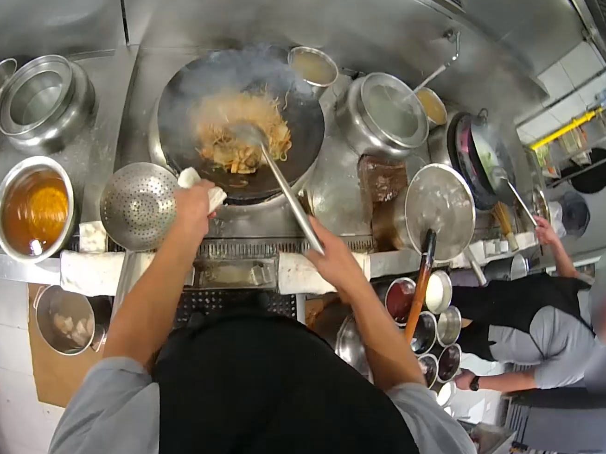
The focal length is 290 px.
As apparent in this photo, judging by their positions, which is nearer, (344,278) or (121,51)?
(344,278)

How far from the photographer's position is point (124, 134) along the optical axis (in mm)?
761

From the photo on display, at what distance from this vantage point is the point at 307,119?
79.4cm

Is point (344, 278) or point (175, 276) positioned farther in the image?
point (344, 278)

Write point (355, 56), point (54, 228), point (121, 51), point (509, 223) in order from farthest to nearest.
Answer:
point (509, 223) > point (355, 56) > point (121, 51) > point (54, 228)

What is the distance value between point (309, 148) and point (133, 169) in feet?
1.65

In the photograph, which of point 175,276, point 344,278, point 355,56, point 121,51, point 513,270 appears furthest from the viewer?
point 513,270

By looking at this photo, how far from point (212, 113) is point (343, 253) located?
1.740ft

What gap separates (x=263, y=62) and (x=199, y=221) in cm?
54.6

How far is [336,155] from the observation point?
1.05 meters

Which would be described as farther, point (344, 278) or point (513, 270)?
point (513, 270)

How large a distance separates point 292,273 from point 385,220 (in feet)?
1.44

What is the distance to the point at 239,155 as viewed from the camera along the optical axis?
747 millimetres

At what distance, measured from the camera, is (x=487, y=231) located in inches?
56.96

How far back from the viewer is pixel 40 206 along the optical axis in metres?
0.58

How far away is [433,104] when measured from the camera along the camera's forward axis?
1.16m

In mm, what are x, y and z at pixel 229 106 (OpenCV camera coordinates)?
(-209, -351, 764)

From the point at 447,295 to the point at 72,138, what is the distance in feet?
4.87

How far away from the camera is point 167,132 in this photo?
64.6 centimetres

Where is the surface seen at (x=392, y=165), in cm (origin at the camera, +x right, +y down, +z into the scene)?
(36.2, -24.0, 109.1)

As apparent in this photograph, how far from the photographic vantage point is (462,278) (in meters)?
2.05

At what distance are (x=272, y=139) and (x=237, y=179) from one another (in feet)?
0.56

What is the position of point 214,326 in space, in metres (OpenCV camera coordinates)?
(-0.158, 0.184, 0.482)
